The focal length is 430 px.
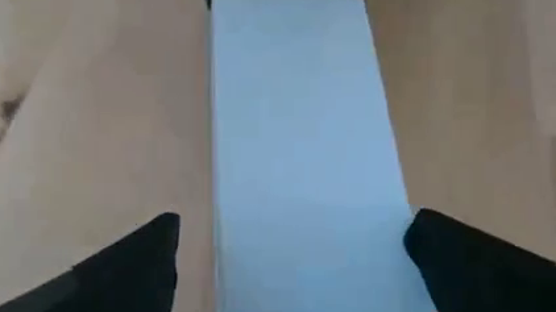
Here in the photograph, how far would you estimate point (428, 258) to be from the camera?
10.3 centimetres

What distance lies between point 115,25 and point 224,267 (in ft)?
0.438

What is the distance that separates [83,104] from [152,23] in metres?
0.049

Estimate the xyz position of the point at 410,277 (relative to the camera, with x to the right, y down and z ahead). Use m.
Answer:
(0.031, 0.029, 0.103)

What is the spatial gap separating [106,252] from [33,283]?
0.077 metres

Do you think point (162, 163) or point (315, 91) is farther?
point (162, 163)

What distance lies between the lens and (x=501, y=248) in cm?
8.6

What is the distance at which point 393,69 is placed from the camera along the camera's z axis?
0.191 m

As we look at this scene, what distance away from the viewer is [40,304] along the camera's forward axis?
0.197ft

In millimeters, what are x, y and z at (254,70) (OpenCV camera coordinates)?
(-7, -25, 125)

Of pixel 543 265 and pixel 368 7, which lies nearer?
pixel 543 265

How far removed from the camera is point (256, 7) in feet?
0.422

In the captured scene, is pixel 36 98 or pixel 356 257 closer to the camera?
pixel 356 257

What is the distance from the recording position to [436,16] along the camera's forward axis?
8.15 inches

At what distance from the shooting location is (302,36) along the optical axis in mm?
130

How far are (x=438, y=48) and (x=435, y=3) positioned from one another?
27 mm

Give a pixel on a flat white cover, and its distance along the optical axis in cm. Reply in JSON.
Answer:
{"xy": [301, 181], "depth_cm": 11.1}

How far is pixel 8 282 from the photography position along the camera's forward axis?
0.136 metres
